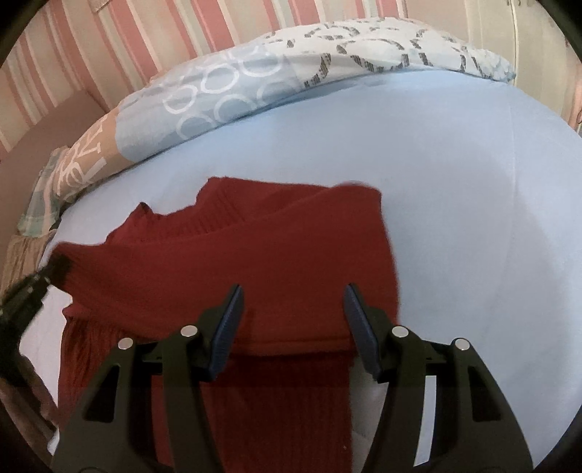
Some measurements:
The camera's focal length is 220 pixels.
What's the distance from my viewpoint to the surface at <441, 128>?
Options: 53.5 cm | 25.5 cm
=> 25.5 cm
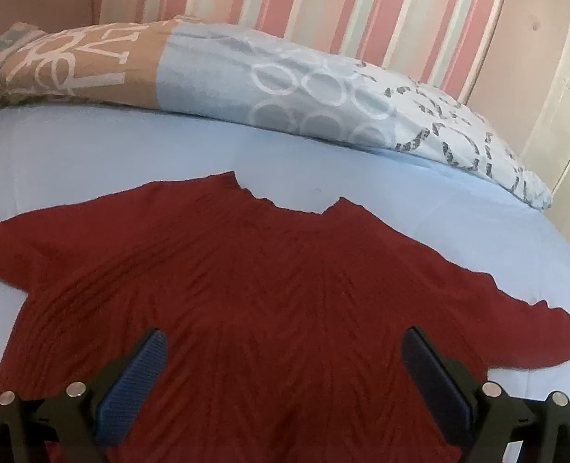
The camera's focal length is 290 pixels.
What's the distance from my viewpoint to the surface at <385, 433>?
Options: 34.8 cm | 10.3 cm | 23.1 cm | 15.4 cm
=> 15.4 cm
